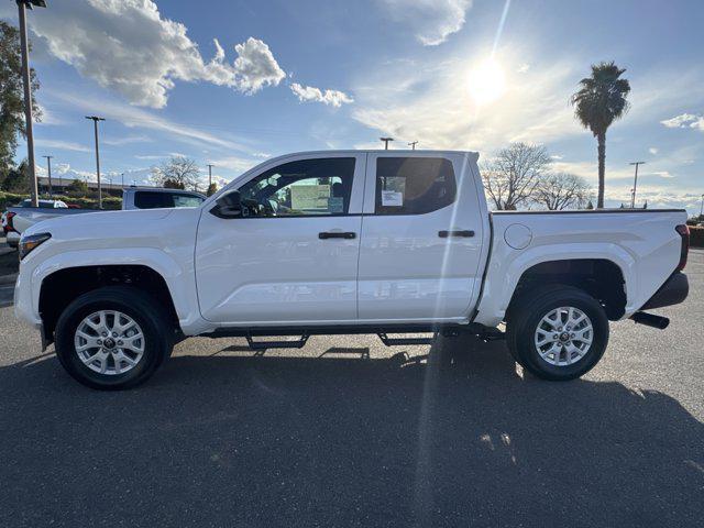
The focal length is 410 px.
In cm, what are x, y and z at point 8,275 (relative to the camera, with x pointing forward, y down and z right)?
(852, 24, -722)

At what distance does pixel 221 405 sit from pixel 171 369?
3.42ft

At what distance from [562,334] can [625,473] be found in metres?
1.35

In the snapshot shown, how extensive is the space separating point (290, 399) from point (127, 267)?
183cm

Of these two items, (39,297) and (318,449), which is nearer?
(318,449)

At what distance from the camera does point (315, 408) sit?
3.18 meters

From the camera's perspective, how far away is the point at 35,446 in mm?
2686

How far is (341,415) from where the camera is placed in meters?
3.09

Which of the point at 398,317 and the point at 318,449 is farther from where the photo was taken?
the point at 398,317

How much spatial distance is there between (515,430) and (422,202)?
1.92 meters

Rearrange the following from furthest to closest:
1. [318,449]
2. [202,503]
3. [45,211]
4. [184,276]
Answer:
1. [45,211]
2. [184,276]
3. [318,449]
4. [202,503]

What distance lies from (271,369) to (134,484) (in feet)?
5.64

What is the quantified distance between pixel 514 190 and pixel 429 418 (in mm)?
42707

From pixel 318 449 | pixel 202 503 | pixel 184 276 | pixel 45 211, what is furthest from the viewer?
pixel 45 211

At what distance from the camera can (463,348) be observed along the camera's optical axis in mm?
4555

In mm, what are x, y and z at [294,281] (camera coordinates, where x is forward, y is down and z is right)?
(3404, 143, -485)

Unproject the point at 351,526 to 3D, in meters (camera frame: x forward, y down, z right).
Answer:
(2.04, 1.32, 0.00)

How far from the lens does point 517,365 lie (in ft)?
13.5

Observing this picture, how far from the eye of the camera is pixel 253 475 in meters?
2.40

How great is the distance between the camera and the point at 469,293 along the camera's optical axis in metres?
3.52

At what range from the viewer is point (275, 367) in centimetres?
399

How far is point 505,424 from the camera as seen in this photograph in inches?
118
